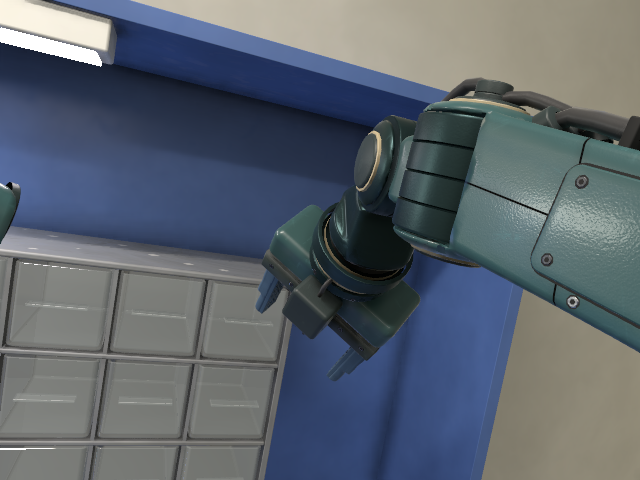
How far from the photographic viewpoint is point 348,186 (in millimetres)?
739

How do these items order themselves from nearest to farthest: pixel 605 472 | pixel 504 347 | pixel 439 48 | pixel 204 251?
pixel 504 347
pixel 204 251
pixel 439 48
pixel 605 472

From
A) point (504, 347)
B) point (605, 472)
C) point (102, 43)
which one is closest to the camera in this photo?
point (102, 43)

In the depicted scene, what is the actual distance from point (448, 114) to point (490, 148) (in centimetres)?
2.4

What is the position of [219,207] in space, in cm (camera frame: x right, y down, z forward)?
(-14.3, -4.6, 68.3)

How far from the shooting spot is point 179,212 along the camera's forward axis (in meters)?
0.666

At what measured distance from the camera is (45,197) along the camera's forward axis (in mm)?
612

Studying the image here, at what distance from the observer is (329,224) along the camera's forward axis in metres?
0.313

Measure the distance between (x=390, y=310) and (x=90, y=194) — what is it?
470 mm

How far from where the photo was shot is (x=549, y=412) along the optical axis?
0.962 meters

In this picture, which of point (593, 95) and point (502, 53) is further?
point (593, 95)

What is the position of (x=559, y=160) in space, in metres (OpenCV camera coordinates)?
(0.076, -0.025, 0.152)

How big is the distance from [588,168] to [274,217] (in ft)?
1.924

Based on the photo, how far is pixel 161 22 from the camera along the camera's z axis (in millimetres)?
427

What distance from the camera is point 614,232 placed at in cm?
13.4

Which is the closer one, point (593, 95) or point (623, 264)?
point (623, 264)

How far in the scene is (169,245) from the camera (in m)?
0.668

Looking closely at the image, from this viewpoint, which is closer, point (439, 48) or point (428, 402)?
point (428, 402)

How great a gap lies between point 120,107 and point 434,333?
1.793 ft

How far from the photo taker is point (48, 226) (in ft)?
2.028

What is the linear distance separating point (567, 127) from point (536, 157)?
18 millimetres

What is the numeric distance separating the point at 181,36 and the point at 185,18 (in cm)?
1.6

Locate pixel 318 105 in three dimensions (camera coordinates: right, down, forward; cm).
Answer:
(-0.2, -18.1, 64.4)
